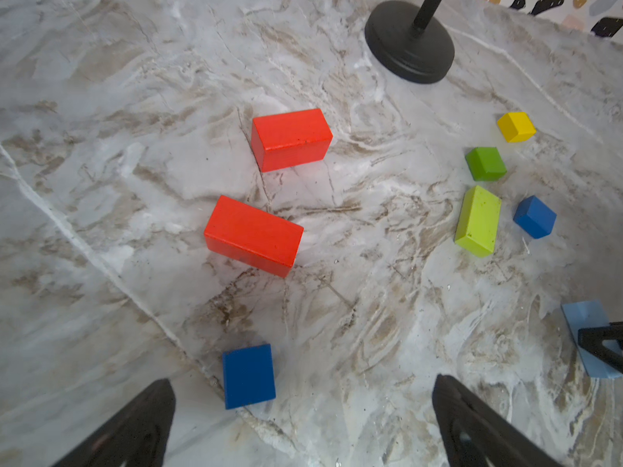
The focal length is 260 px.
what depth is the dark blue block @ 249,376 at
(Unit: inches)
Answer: I'd say 6.1 inches.
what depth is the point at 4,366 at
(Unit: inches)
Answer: I'd say 5.5 inches.
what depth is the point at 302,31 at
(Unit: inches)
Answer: I'd say 11.9 inches.
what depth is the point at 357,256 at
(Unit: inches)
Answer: I'd say 8.7 inches.
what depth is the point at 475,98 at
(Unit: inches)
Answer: I'd say 13.4 inches.
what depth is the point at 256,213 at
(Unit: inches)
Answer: I'd say 7.1 inches.
